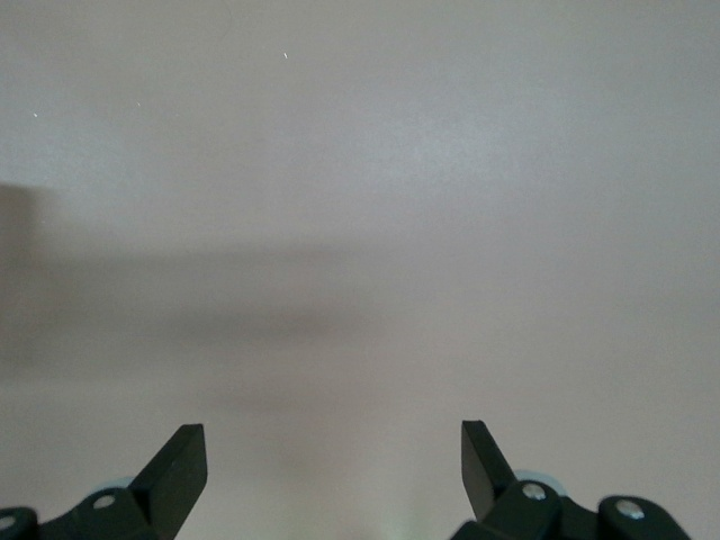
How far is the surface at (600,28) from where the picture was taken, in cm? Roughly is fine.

53

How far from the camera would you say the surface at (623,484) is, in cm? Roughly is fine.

64

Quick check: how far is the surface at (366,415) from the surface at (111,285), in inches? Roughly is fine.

16

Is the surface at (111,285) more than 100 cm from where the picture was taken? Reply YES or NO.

NO

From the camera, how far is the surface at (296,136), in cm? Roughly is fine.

56

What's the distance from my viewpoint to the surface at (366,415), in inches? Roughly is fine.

25

